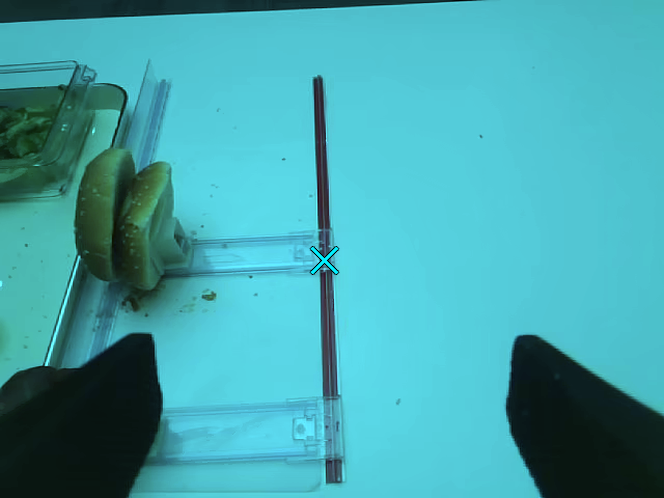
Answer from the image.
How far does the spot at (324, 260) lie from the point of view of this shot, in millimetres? 403
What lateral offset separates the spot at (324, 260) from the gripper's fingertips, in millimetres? 7 to the left
